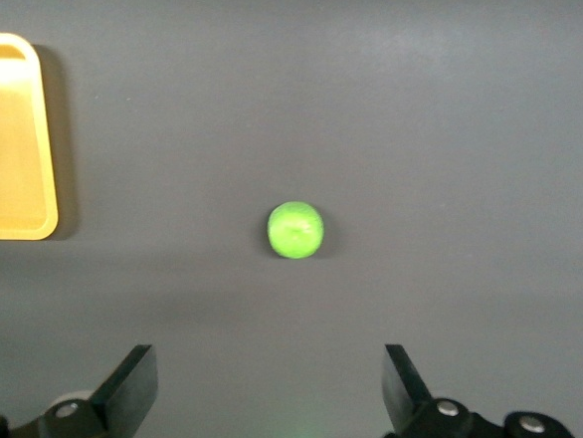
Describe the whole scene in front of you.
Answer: You are looking down at a plain grey surface with a round, bright green object near the middle. Part of a yellow tray is visible on the left. Your two dark gripper fingers reach in from the bottom corners.
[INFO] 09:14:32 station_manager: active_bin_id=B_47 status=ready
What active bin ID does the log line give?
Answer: The active bin ID is B_47.
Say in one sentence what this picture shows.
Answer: The picture shows a round green object and part of a yellow tray on a grey surface, with your open gripper's dark fingers at the bottom.
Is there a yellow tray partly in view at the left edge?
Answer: Yes, part of a yellow tray shows at the left edge.
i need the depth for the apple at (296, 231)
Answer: 19.0 inches
